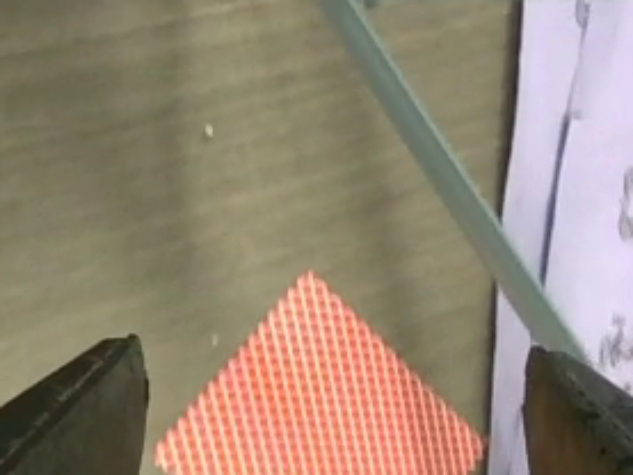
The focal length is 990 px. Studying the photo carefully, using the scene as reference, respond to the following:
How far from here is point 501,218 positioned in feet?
0.934

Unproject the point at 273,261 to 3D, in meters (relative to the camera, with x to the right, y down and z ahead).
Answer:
(-0.011, 0.006, 0.255)

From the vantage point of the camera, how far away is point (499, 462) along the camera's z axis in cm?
30.0

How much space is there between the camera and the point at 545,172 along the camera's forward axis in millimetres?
289

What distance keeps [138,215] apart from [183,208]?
11 millimetres

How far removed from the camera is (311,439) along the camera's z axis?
27.0 centimetres

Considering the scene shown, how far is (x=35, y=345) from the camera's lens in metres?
0.232

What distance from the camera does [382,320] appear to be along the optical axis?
0.275 metres

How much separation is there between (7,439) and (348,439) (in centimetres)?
18.2

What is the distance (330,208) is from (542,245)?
2.82 inches

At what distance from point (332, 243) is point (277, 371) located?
0.121 ft

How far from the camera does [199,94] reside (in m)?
0.238

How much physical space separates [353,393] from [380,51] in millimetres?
94

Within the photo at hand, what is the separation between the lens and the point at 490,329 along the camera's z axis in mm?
293

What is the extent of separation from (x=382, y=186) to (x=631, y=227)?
0.088m

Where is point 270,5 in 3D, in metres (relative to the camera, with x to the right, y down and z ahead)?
(-0.011, -0.057, 0.242)

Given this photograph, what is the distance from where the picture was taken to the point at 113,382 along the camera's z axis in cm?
13.2

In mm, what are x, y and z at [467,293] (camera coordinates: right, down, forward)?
(44, 16, 286)
